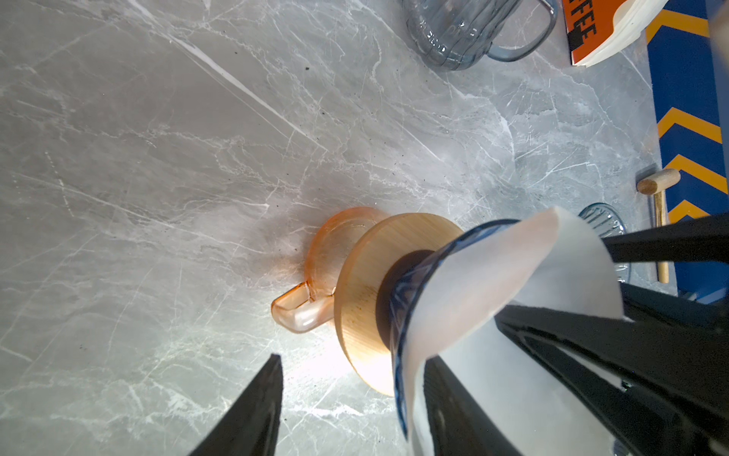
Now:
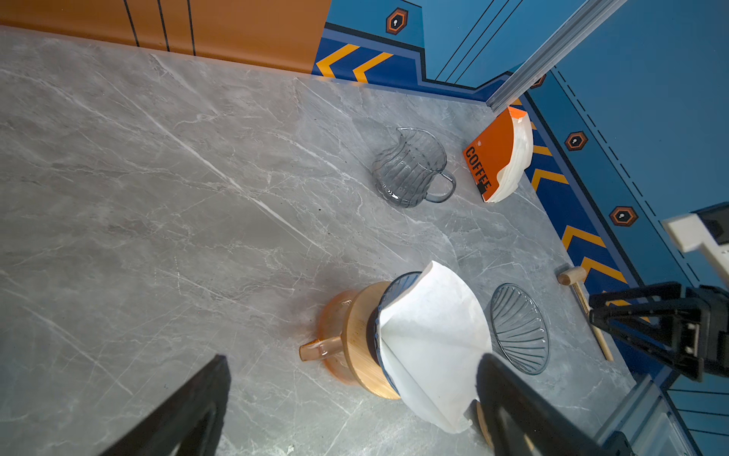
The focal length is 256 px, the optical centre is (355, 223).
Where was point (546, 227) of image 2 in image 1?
[645, 109]
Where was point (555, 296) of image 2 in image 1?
[627, 208]
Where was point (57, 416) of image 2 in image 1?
out of view
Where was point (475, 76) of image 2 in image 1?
out of view
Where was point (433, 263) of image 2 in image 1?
[562, 214]
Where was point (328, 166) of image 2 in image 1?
out of view
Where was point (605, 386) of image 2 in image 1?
hidden
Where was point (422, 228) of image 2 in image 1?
[472, 107]
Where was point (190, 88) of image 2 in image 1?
out of view
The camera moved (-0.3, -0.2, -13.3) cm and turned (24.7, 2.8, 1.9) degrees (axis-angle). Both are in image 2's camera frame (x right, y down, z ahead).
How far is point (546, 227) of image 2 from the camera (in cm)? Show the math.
Match in image 1: (645, 109)
Lens distortion: small, but non-square pixels can throw off triangulation
Depth ≈ 63.2 cm
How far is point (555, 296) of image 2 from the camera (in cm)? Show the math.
Match in image 1: (627, 208)
Lens distortion: small
With the camera's turn undone = (627, 208) rotated by (-24.7, -2.8, -1.9) degrees = (618, 312)
Parallax in x = 618 - 555 = 63 px
Pixels from centre = 618 - 355 = 263 px
Depth = (focal length * move right - pixels from centre * move ahead) / parallax = (256 * (-0.3) - 263 * (-13.3)) / 63 = (-76.8 - (-3497.9)) / 63 = 3421.1 / 63 = 54.3 cm
